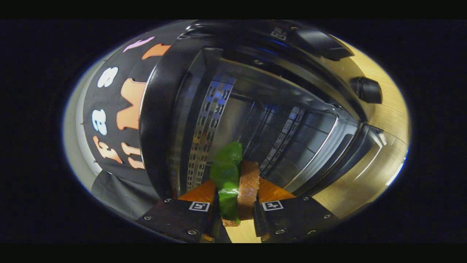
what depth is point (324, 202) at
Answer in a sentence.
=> The z-distance from the camera to point (324, 202) is 9.1 cm.
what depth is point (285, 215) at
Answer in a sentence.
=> The z-distance from the camera to point (285, 215) is 5.5 cm.
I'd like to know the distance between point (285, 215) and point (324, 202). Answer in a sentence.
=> Between point (285, 215) and point (324, 202), the distance is 8.9 cm.
